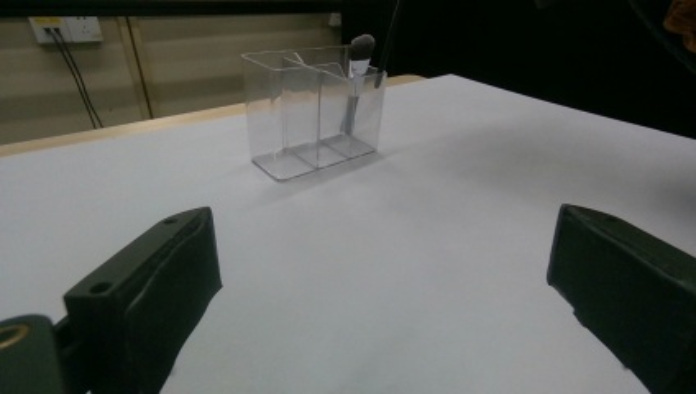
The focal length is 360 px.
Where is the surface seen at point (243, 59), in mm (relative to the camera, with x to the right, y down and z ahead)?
(-89, -116, 300)

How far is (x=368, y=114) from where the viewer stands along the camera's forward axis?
35.5cm

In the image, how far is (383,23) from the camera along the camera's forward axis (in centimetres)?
142.1

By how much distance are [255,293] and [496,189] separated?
242 mm

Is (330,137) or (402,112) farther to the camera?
(402,112)

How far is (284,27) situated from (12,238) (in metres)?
1.604

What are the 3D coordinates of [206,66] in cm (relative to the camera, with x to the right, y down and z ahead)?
(-58.8, -53.8, 145.9)

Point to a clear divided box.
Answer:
(288, 115)

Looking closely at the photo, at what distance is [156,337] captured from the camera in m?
0.064

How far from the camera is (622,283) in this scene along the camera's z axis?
0.070 meters

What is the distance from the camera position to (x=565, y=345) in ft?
0.644

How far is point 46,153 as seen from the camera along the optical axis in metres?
0.342

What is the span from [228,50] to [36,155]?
1.311 metres

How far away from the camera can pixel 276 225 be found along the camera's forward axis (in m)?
0.271

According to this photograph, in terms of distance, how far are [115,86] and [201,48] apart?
13.71 inches

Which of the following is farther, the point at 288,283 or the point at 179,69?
the point at 179,69

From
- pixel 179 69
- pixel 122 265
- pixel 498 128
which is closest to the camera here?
pixel 122 265

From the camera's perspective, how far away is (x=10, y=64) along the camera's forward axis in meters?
1.046
